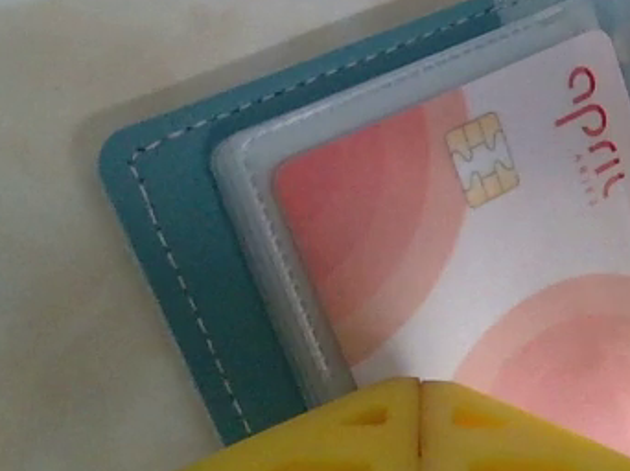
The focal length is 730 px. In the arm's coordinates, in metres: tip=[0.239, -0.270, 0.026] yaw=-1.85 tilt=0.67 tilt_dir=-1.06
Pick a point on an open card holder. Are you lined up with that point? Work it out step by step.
Open card holder: at (179, 241)
Going straight down, the gripper lands at: (377, 392)
Offset right in the picture ≈ -0.028 m
Offset up in the picture ≈ 0.023 m
Picture right, in the arm's axes = (cos(yaw), sin(yaw)) = (cos(-1.85), sin(-1.85)) = (-0.276, -0.961)
Picture up, in the arm's axes = (-sin(yaw), cos(yaw)) = (0.961, -0.276)
Move = offset right × picture right + offset up × picture up = -0.028 × (-0.276, -0.961) + 0.023 × (0.961, -0.276) = (0.030, 0.021) m
Target = tip + move = (0.239, -0.270) + (0.030, 0.021) = (0.269, -0.249) m
Length of the move = √(0.030² + 0.021²) = 0.037 m
Lined up (within 0.02 m)? 0.037 ≥ 0.02, so no
